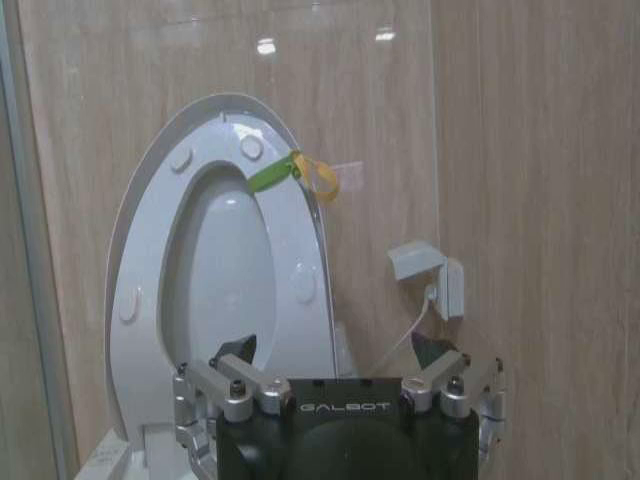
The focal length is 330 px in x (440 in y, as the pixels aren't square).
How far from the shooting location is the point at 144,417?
1.764ft

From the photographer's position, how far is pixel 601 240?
370 millimetres

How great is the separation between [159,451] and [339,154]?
1.997 ft

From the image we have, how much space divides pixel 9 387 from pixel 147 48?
28.97 inches

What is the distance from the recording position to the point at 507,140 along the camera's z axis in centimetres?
56.4

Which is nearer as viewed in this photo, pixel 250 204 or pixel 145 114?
pixel 250 204

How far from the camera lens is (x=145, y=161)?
59.6cm

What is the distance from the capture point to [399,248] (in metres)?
0.784

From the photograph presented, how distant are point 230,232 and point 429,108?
0.540 m

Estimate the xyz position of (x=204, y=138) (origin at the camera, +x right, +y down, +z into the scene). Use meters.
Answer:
(-0.217, -0.145, 0.590)

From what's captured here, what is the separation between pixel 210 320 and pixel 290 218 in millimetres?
212

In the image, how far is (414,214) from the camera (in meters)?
0.809

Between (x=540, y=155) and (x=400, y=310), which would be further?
(x=400, y=310)

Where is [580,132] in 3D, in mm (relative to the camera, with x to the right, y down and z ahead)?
(317, -103, 396)

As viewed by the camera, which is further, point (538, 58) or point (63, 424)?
point (63, 424)

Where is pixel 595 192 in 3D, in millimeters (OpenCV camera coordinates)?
(319, -45, 377)

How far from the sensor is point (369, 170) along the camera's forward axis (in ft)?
2.682

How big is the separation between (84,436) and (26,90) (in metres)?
0.713

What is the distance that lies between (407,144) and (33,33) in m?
1.007

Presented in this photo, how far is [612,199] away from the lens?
354 mm

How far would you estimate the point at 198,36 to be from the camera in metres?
0.838
